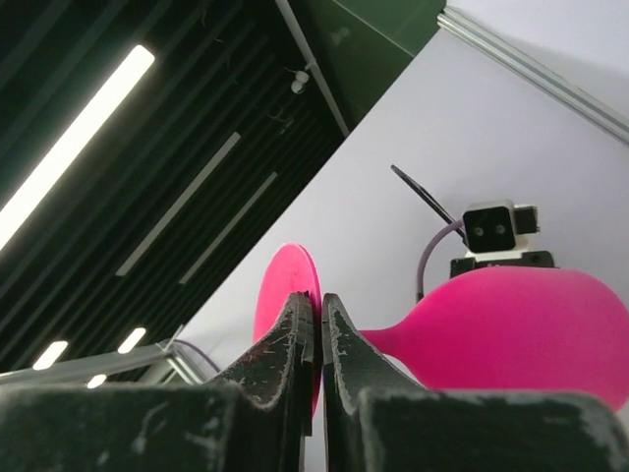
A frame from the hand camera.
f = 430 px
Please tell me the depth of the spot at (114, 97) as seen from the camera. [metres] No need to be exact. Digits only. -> 1.7
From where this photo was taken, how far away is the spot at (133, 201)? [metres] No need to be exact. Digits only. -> 2.3
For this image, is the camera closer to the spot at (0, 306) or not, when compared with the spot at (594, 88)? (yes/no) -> no
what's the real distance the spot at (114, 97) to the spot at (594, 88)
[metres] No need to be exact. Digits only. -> 1.7
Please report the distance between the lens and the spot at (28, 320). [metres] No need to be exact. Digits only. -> 2.3
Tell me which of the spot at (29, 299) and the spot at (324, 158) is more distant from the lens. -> spot at (324, 158)
